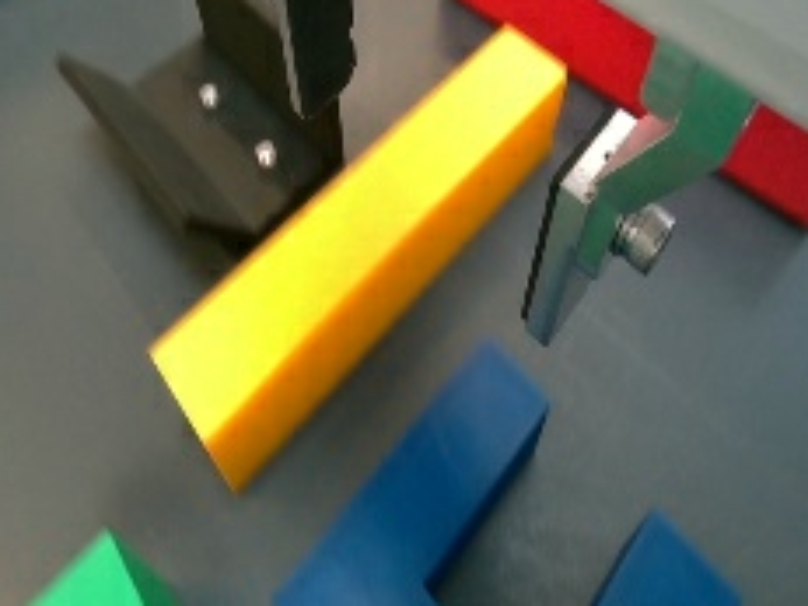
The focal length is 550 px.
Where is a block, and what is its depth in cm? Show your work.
Pixel: (267, 345)
Edges: (191, 422), (552, 61)
Size in the image = sqrt((552 - 191)**2 + (422 - 61)**2) = 511 px
Actual size ~ 19.7 cm
Distance = focal length * actual size / size in the image = 550 * 19.7 / 511 = 21.2 cm
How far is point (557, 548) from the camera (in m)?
0.20
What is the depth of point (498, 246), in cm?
25.7
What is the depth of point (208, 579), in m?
0.20
